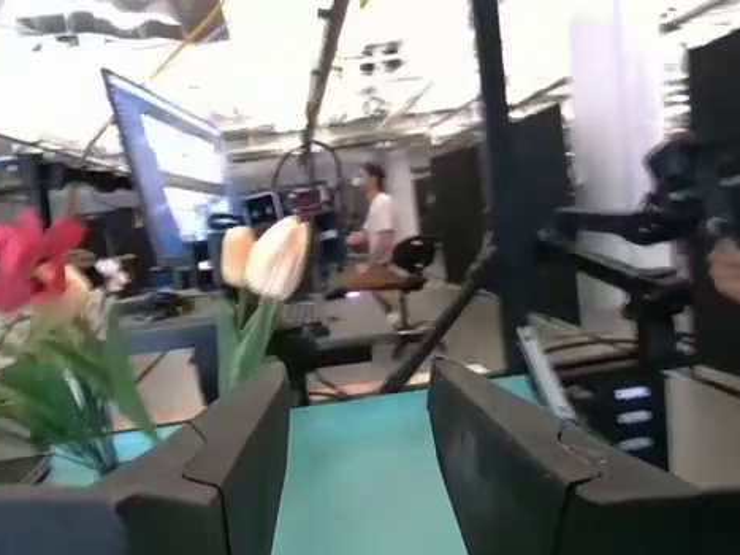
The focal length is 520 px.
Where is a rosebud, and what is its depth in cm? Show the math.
Position in the image: (279, 254)
Opposite edges: (265, 297), (290, 216)
Apparent size = √((290 − 265)² + (297 − 216)²) = 85 px
Actual size ≈ 4.8 cm
Depth = focal length × actual size / apparent size = 520 × 4.8 / 85 = 29.4 cm
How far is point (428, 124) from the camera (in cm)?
485.2
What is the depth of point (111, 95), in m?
1.009
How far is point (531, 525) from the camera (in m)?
0.066
